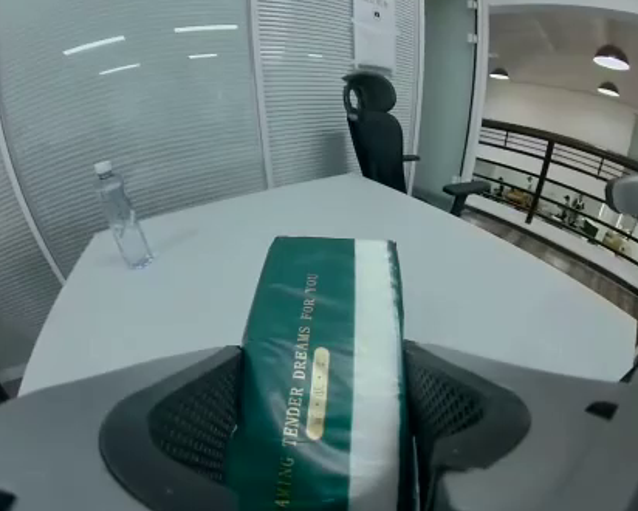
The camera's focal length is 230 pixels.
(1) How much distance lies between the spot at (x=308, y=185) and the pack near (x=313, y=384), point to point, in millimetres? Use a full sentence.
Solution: The pack near (x=313, y=384) lies at a distance from the spot at (x=308, y=185) of about 813 millimetres.
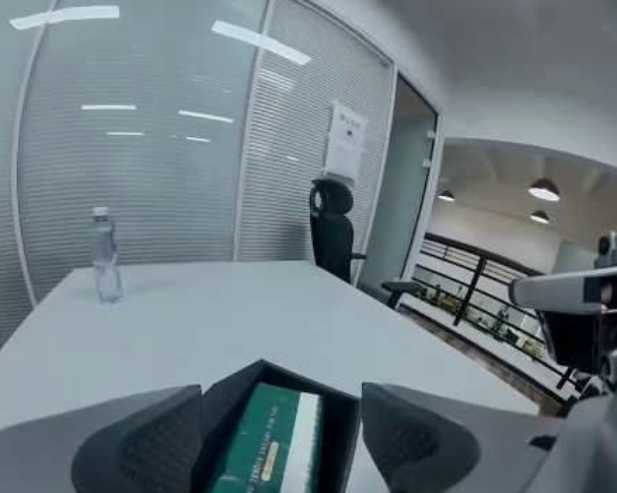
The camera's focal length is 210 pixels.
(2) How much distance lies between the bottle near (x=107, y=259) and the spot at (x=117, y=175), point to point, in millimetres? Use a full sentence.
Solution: The spot at (x=117, y=175) lies at a distance from the bottle near (x=107, y=259) of about 616 millimetres.
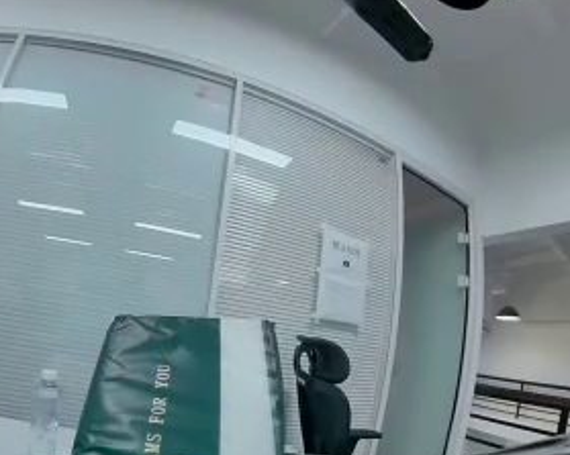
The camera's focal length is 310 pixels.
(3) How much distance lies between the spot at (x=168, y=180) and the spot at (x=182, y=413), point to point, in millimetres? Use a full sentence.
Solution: The spot at (x=182, y=413) lies at a distance from the spot at (x=168, y=180) of about 1320 millimetres.
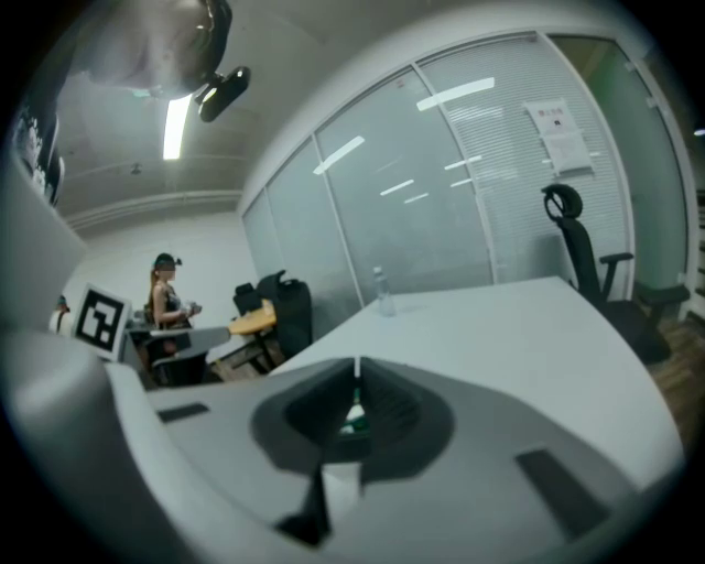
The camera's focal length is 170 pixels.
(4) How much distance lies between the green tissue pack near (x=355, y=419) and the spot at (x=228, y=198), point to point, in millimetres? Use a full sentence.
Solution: The spot at (x=228, y=198) lies at a distance from the green tissue pack near (x=355, y=419) of about 3817 millimetres.
